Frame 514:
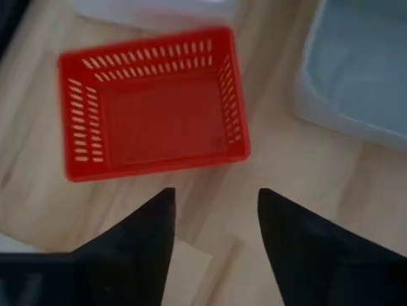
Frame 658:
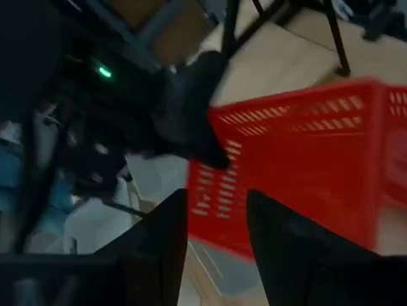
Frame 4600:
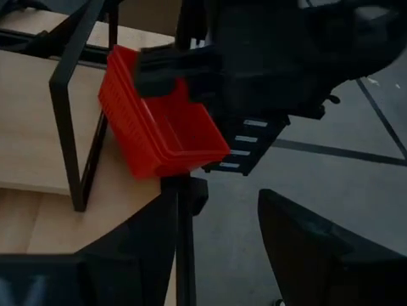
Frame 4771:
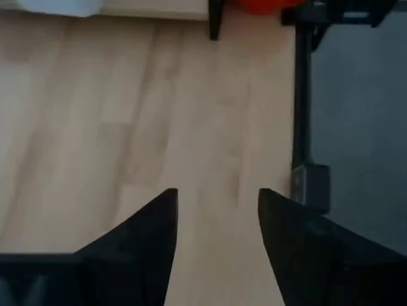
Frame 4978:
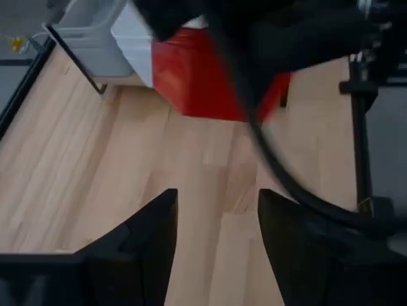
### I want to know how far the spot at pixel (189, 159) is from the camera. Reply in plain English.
49.4 centimeters from the camera.

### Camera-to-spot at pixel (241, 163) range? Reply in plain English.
The camera is 47.1 centimeters from the spot at pixel (241, 163).

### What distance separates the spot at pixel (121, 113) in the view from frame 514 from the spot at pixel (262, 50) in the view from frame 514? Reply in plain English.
About 15.8 centimeters, straight-line.

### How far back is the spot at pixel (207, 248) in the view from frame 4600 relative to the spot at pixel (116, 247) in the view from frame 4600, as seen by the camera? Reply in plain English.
Approximately 110.9 centimeters.

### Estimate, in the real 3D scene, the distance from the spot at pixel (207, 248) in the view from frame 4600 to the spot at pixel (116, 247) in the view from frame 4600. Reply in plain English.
Just about 117.5 centimeters.

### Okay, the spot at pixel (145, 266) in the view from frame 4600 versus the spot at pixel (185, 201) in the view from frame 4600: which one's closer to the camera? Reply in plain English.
The spot at pixel (145, 266) in the view from frame 4600, it seems.

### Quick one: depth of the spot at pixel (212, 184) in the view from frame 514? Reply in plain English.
Looks like 27.2 centimeters.

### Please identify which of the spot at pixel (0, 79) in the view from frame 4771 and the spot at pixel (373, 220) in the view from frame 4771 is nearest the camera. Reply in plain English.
The closer one is the spot at pixel (0, 79) in the view from frame 4771.

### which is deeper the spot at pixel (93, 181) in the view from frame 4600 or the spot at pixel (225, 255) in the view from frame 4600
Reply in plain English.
The spot at pixel (225, 255) in the view from frame 4600 is more distant.

